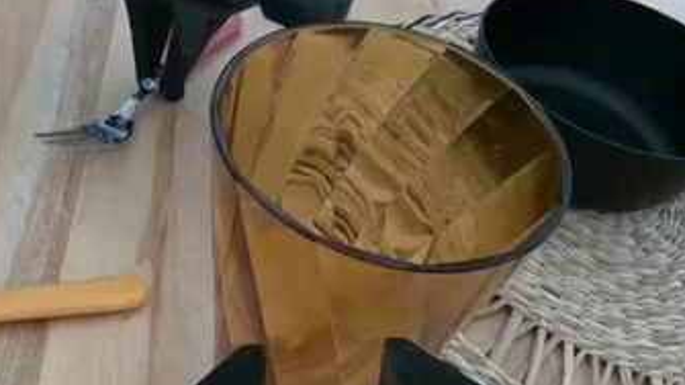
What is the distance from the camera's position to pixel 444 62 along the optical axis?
0.653 feet

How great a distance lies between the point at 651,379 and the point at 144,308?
0.799 feet

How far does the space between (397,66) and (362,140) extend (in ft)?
0.093

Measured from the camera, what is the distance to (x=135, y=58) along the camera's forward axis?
0.382m

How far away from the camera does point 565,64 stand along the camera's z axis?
47.4cm

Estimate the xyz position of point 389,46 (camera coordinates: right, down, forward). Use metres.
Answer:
(0.013, -0.042, 0.198)

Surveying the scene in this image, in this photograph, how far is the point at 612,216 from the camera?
0.403 metres

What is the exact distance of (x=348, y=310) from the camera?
0.152 metres

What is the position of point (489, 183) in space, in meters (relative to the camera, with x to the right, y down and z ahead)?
(0.041, -0.002, 0.198)

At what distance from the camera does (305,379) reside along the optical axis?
0.182 metres

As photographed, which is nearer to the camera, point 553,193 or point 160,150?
point 553,193

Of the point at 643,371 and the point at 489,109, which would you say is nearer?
the point at 489,109

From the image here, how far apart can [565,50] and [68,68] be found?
0.323m

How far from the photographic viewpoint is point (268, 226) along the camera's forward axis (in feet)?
0.468

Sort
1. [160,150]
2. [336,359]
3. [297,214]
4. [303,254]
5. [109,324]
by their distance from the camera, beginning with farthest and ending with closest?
[160,150], [109,324], [297,214], [336,359], [303,254]

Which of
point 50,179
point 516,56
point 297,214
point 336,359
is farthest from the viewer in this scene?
point 516,56

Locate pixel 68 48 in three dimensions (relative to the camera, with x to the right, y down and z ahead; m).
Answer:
(-0.174, -0.091, 0.406)

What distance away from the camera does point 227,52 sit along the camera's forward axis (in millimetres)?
439

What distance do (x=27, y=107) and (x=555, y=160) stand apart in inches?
11.87

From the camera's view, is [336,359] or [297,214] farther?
[297,214]

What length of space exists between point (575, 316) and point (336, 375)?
0.204 meters

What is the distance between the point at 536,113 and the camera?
0.185m
